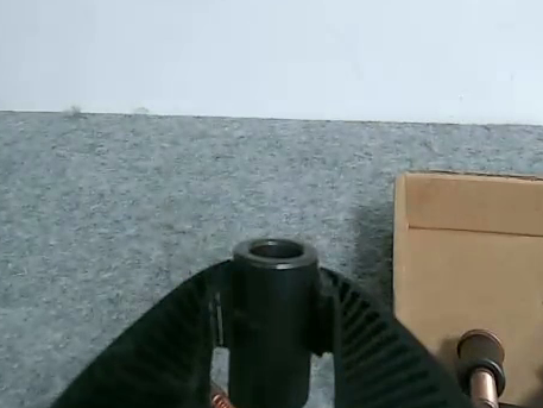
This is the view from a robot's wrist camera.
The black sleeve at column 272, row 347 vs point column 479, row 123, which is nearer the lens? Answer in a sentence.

In the comparison between the black sleeve at column 272, row 347 and point column 479, row 123, the closer to the camera is the black sleeve at column 272, row 347.

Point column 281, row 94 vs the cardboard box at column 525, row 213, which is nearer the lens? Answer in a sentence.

In the comparison between point column 281, row 94 and the cardboard box at column 525, row 213, the closer to the camera is the cardboard box at column 525, row 213.

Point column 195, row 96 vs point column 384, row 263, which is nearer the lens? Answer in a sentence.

In the comparison between point column 195, row 96 and point column 384, row 263, the closer to the camera is point column 384, row 263.

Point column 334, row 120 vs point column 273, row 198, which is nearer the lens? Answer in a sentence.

In the comparison between point column 334, row 120 and point column 273, row 198, the closer to the camera is point column 273, row 198.

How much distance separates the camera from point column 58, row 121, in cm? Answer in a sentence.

The estimated depth of point column 58, row 121 from the camera is 47.4cm.

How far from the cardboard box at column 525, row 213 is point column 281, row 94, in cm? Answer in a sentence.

The direct distance between point column 281, row 94 and the cardboard box at column 525, row 213 works out to 22.6cm.

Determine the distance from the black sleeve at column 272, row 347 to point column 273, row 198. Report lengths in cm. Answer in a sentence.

The direct distance between the black sleeve at column 272, row 347 and point column 273, row 198 works out to 24.9cm.

